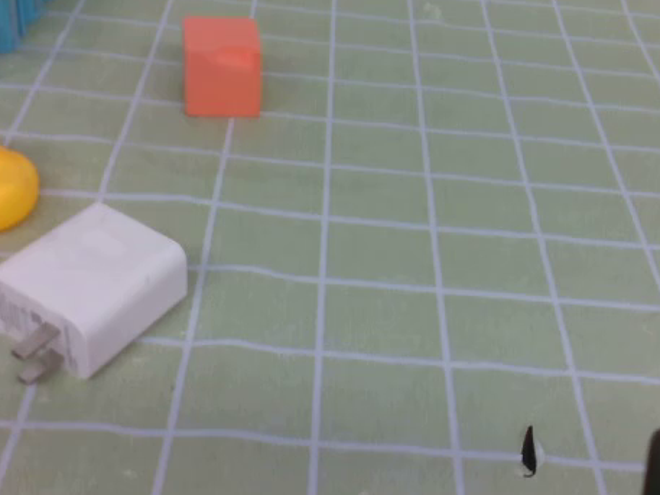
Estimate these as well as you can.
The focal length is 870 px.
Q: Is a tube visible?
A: no
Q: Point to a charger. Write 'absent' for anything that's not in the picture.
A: (85,289)
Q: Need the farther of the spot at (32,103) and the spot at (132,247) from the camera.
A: spot at (32,103)
